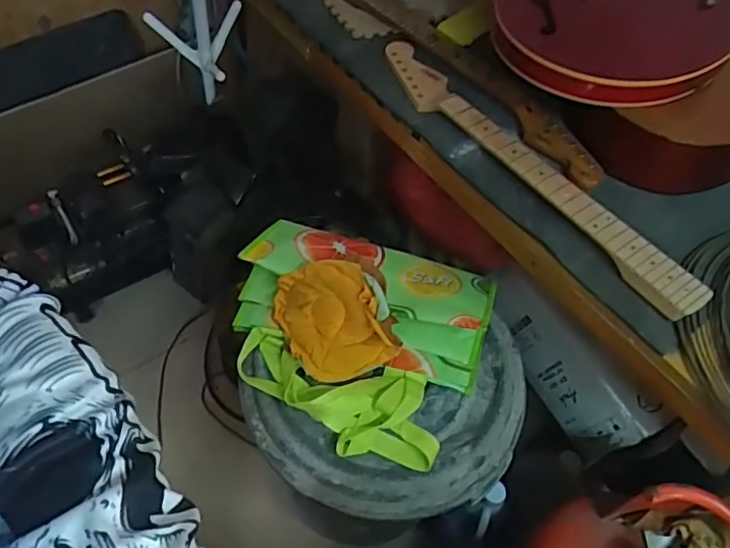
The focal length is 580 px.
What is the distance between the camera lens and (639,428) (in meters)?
0.96

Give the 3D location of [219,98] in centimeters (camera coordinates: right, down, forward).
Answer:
(-32.5, -39.2, 129.4)

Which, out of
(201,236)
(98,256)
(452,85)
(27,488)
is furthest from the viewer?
(98,256)

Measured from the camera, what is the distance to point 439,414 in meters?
0.84

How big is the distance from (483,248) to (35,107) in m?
1.15

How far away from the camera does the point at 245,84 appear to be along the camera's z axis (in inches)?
46.85

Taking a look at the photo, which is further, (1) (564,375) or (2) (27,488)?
(1) (564,375)

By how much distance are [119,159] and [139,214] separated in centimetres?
12.9

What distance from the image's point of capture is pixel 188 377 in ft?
4.69

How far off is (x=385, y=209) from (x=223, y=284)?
40.2 cm

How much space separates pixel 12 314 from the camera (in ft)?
0.91

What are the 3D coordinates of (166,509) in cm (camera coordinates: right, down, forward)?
(-8.5, 10.1, 25.0)

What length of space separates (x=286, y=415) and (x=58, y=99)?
109.8cm

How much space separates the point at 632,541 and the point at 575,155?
556mm

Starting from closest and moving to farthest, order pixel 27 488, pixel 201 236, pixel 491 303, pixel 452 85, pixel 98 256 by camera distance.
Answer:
pixel 27 488, pixel 491 303, pixel 452 85, pixel 201 236, pixel 98 256

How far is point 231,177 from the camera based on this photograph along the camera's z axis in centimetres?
132.9

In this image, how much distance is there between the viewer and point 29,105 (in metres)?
1.41

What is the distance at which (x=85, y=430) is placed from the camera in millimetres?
251

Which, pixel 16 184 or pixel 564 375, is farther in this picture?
pixel 16 184

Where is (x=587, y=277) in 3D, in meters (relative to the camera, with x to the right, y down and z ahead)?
(0.306, 0.005, 0.796)

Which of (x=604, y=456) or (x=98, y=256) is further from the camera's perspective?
(x=98, y=256)

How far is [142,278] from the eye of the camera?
4.862ft

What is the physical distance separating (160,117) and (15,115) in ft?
1.08
